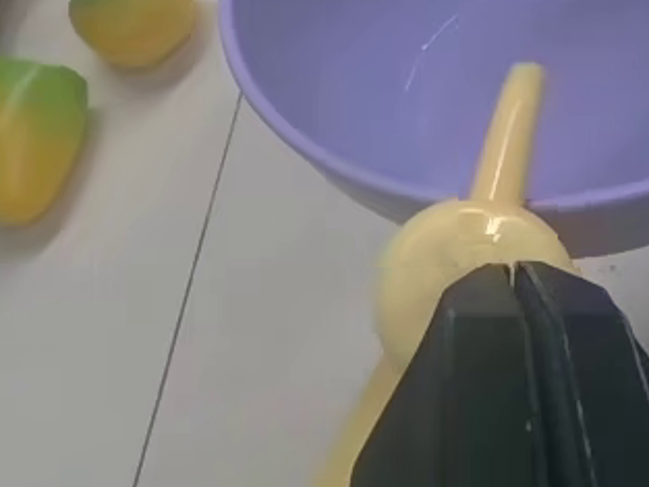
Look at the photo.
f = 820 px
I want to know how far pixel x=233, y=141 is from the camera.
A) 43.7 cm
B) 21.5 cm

A

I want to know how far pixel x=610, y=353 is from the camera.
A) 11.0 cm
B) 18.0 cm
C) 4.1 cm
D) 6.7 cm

D

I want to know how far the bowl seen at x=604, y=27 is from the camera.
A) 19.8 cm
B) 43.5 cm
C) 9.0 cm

A

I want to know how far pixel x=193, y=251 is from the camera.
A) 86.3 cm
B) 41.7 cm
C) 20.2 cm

B

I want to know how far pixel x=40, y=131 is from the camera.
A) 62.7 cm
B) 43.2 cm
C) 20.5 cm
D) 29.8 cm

B

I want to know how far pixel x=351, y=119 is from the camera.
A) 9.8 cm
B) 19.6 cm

B

